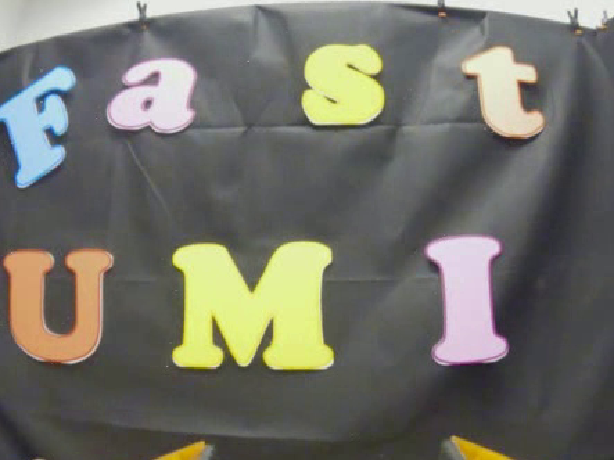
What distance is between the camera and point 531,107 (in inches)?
39.19

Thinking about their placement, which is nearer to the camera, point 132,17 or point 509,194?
point 509,194

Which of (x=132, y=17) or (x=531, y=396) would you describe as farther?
(x=132, y=17)

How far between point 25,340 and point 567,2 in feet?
6.352

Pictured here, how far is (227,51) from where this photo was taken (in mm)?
1072

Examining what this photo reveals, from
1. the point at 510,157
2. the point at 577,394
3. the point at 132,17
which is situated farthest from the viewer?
the point at 132,17

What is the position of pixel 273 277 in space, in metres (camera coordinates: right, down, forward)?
(-0.070, 0.114, 0.938)

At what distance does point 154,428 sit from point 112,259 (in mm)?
443

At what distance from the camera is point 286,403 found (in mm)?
860

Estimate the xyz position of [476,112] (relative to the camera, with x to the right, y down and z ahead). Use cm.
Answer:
(40.6, -33.2, 100.1)

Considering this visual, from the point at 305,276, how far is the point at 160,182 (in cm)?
41.5

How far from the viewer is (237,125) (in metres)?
1.021

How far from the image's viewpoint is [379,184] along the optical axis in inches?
38.49

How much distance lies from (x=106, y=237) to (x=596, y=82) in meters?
1.357

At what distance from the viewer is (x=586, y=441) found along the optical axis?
77.8 cm

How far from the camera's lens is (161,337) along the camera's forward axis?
0.911 meters

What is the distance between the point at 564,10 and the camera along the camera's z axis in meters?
1.097

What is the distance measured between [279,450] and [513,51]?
4.170ft

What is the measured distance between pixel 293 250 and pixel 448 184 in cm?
37.9

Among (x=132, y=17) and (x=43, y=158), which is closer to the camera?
(x=43, y=158)

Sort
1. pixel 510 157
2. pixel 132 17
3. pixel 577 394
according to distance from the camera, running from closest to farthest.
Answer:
pixel 577 394
pixel 510 157
pixel 132 17

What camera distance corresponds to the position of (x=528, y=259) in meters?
0.885

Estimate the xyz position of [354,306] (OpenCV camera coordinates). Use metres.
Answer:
(0.098, 0.180, 0.910)
